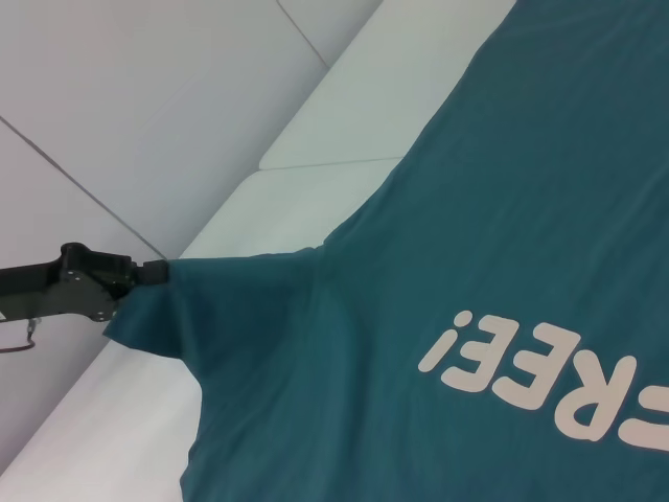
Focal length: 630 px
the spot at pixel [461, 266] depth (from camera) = 18.1 in.
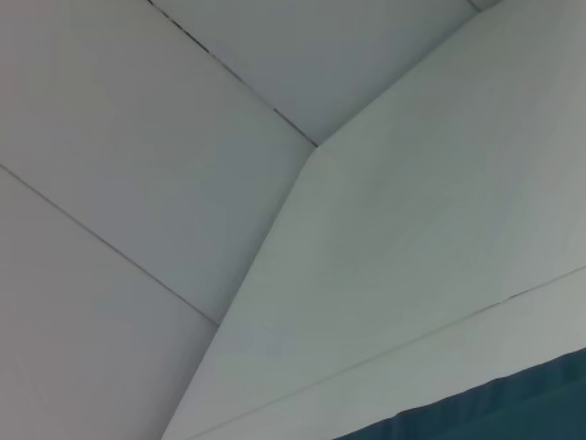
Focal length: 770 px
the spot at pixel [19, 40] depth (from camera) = 43.6 in.
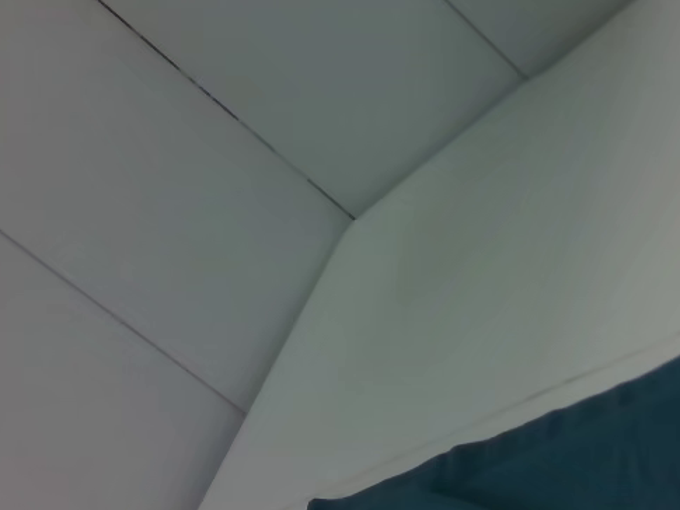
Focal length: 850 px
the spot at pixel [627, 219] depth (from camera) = 24.3 in.
